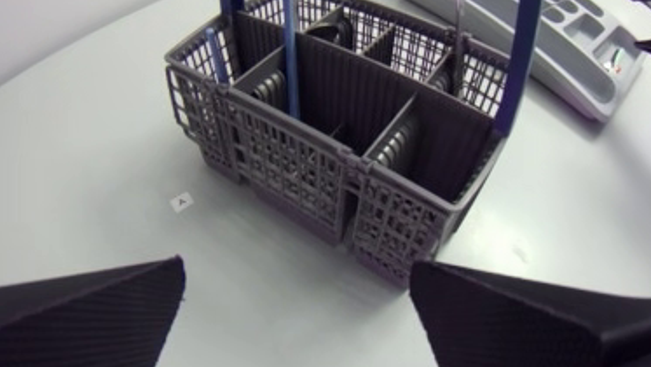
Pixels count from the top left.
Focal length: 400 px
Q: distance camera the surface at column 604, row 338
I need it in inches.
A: About 1.6in
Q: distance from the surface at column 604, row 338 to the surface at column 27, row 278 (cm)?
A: About 38.2cm
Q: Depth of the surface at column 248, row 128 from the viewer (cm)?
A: About 24.5cm
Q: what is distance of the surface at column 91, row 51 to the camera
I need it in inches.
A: About 18.1in
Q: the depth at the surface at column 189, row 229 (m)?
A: About 0.307m
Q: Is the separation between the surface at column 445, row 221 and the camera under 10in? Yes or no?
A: Yes
